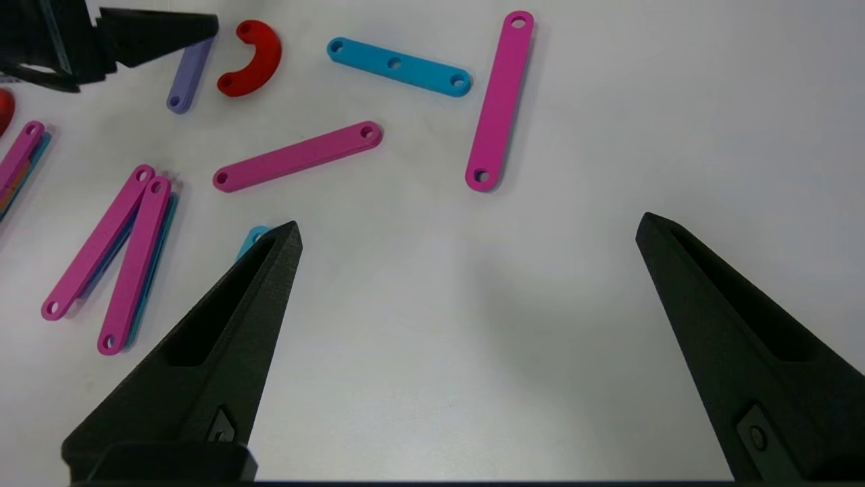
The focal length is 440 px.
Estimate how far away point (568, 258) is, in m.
0.252
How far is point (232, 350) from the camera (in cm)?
8.6
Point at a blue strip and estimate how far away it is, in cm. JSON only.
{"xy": [442, 78], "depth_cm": 29.7}
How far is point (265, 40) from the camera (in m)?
0.345
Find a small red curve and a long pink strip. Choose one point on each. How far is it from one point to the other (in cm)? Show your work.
Small red curve: at (241, 82), depth ≈ 33.9 cm
Long pink strip: at (64, 295), depth ≈ 31.2 cm
Offset in the image plane ≈ 19.9 cm
Depth offset = 33.9 - 31.2 = 2.7 cm
Total distance = sqrt(offset in the image plane^2 + depth offset^2) = sqrt(19.9^2 + 2.7^2) = 20.1 cm
